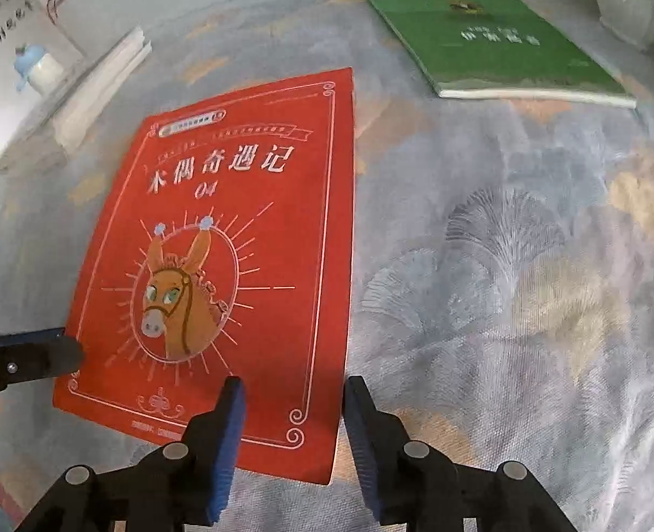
Tell me how far into the scene point 379,446 sits, measured from the camera.
Options: 78.4 cm | 7.8 cm | 16.8 cm | 36.3 cm
Answer: 7.8 cm
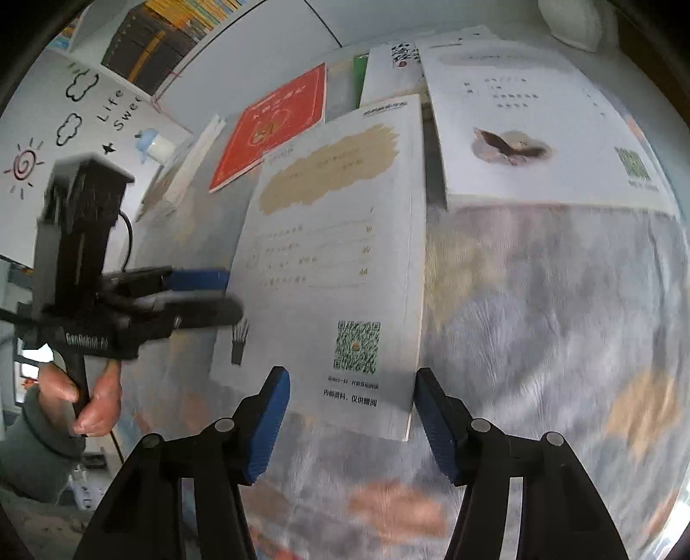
Tell me how far into the scene point 470,257 sits, measured from the camera.
Options: 12.6 cm | 8.6 cm | 5.8 cm
Answer: 12.6 cm
